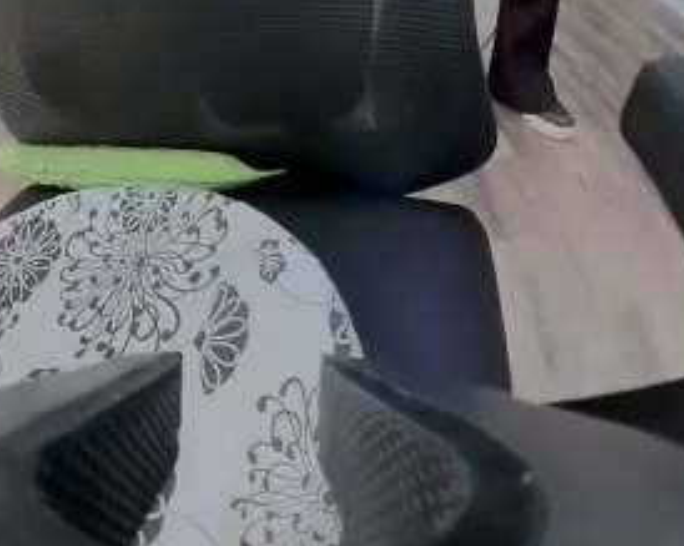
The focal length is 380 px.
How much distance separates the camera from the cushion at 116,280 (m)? 0.258
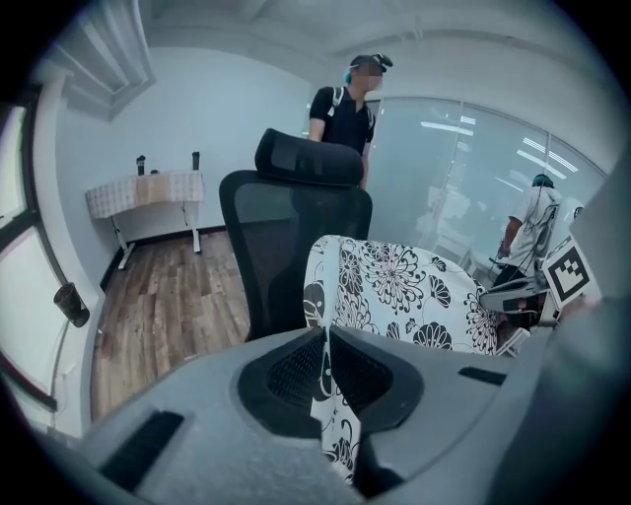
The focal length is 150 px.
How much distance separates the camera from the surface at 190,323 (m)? 0.793
